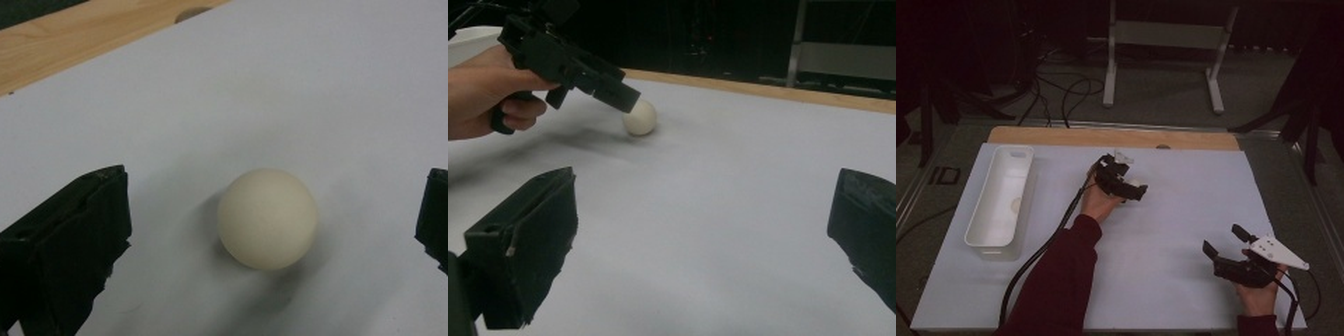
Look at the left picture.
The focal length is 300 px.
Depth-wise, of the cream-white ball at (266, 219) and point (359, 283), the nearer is the cream-white ball at (266, 219).
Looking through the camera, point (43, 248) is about 5.8 cm away.
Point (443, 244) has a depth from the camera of 7.0 cm.
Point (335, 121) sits 17.7 cm from the camera.
